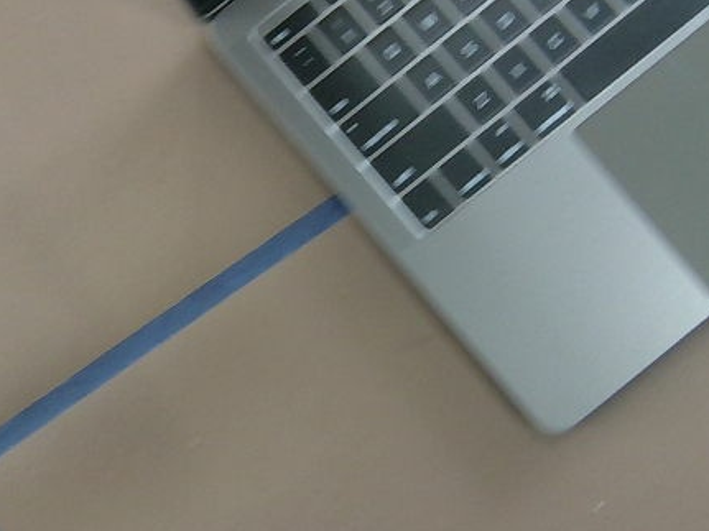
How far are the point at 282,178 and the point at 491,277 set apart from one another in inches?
3.67

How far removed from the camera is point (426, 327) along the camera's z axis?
1.013 ft

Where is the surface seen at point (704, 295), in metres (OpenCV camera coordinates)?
(0.139, 0.012, 0.308)

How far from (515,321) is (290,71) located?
0.136m

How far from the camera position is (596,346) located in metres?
0.308

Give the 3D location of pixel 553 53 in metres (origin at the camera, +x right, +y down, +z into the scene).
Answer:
(0.080, -0.086, 0.309)

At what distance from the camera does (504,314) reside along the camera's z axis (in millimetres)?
308

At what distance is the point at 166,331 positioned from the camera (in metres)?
0.308

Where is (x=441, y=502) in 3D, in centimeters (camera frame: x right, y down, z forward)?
(3.5, 9.4, 30.7)

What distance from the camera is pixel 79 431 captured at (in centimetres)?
30.7

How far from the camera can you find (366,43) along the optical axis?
0.310m

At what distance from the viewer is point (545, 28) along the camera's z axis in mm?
309

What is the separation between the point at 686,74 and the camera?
309mm

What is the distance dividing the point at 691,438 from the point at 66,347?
0.253m

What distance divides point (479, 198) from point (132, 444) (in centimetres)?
17.1

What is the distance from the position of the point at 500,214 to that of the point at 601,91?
0.064 metres

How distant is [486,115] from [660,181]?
0.245 ft

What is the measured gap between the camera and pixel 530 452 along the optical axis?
307 millimetres
